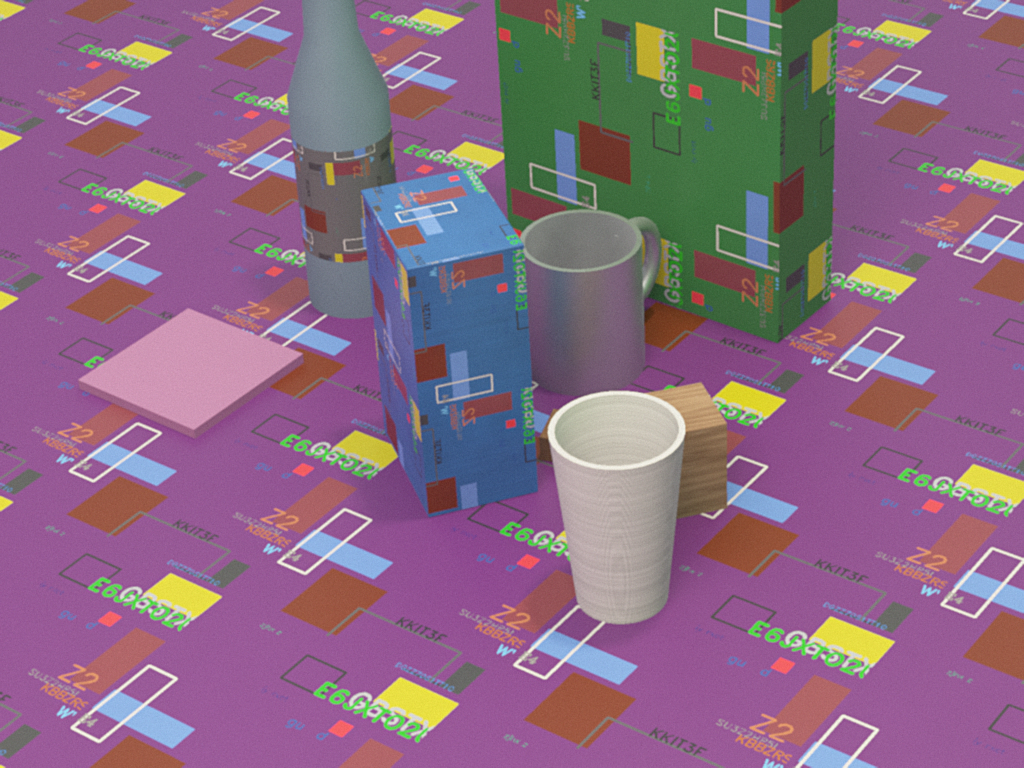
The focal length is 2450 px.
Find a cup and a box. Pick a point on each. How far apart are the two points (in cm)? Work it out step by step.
Cup: pixel (619, 500), depth ~ 118.3 cm
Box: pixel (452, 340), depth ~ 126.2 cm
Gap in the image plane ~ 11.4 cm
Depth gap = 126.2 - 118.3 = 7.9 cm
Distance = sqrt(gap in the image plane**2 + depth gap**2) = sqrt(11.4**2 + 7.9**2) = 13.9 cm
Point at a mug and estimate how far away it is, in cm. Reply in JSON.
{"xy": [588, 304], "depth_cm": 137.3}
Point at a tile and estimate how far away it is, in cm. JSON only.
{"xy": [191, 372], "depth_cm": 143.9}
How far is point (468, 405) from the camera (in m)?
1.287
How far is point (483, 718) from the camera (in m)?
1.182
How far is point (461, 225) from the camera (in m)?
1.264
